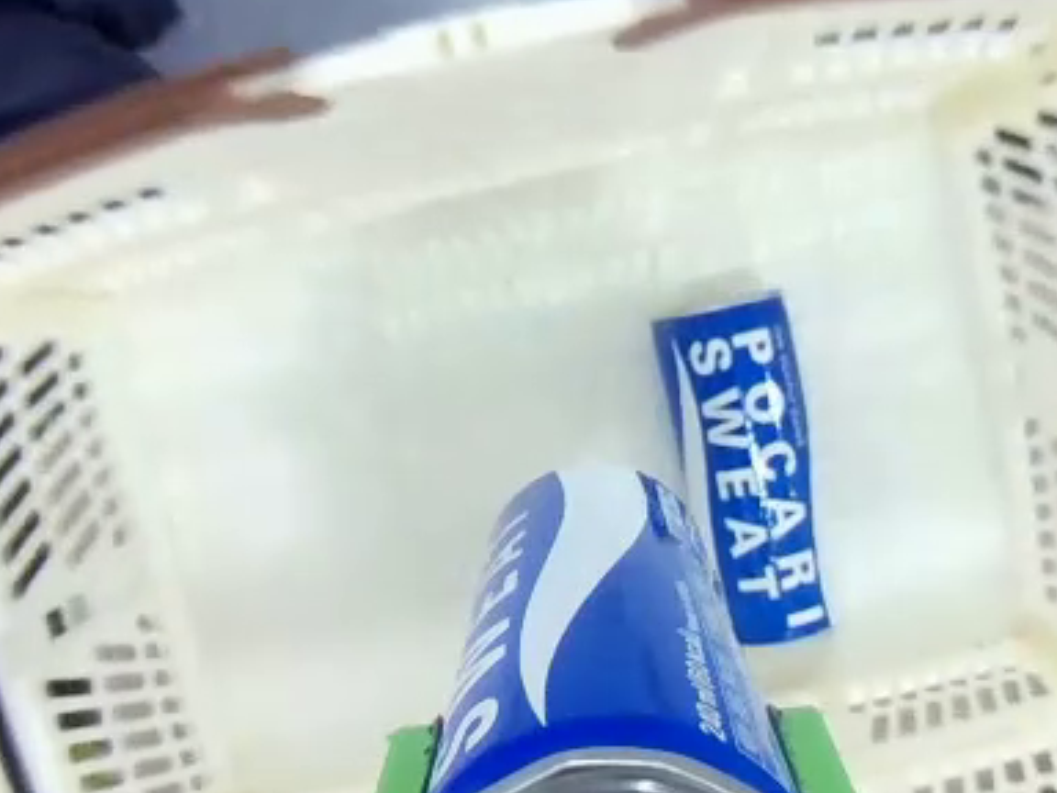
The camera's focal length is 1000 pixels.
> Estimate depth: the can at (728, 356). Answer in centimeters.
That's 35.3 cm.
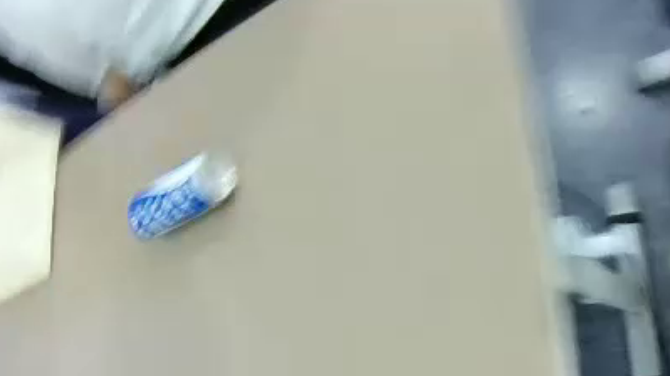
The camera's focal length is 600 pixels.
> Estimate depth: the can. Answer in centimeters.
That's 59.2 cm.
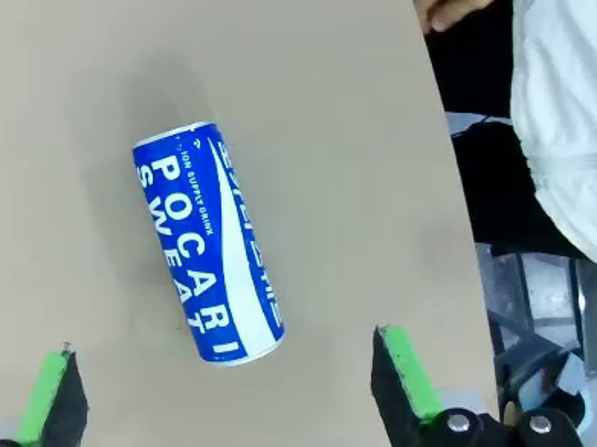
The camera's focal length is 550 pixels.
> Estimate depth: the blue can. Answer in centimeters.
That's 27.9 cm.
